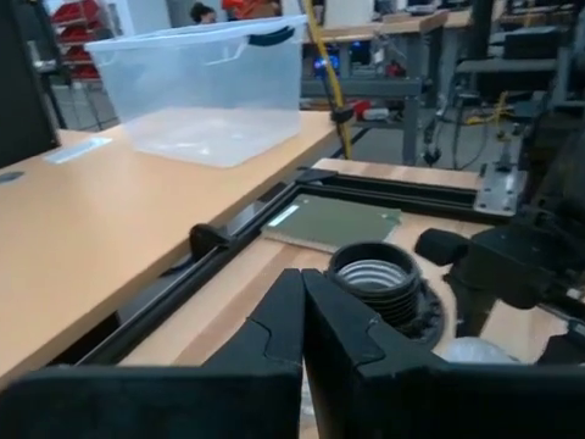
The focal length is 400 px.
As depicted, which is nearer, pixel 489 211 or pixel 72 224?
pixel 489 211

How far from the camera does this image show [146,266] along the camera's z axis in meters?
0.521

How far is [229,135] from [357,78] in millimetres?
1882

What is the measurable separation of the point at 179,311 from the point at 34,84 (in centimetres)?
91.3

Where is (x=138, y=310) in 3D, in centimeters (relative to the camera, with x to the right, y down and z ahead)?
(-19.3, 11.4, 48.0)

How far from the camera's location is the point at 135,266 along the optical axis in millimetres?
523

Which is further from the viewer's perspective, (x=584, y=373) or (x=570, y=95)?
(x=570, y=95)

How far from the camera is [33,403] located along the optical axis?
0.033 meters

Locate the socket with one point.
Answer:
(377, 274)

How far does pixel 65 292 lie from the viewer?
1.590ft

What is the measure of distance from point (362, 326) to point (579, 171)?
0.716 ft

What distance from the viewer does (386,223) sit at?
0.577m

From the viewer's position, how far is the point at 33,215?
0.701 m

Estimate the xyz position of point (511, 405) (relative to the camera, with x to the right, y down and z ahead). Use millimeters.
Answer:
(20, 17, 37)

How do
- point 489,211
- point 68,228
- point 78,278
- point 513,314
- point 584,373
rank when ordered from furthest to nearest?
1. point 68,228
2. point 489,211
3. point 78,278
4. point 513,314
5. point 584,373

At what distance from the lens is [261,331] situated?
0.228ft

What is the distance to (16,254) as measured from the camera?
0.582 meters

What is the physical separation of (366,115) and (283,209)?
2097mm
